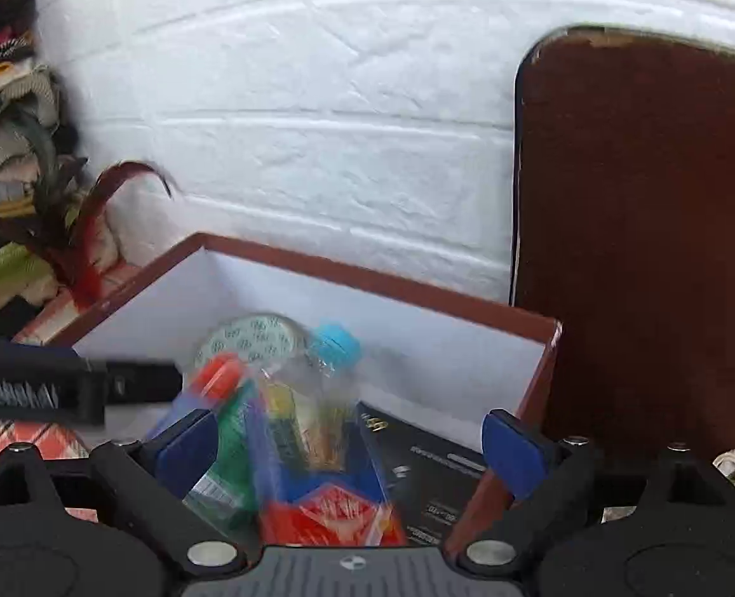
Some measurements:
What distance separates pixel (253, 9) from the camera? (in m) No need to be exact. 0.25 m
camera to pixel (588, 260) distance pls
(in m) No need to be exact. 0.21 m
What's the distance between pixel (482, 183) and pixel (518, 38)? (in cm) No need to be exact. 8 cm
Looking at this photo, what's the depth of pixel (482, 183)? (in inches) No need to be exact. 10 in
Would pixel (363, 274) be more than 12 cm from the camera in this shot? yep
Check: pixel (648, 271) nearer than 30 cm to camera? yep
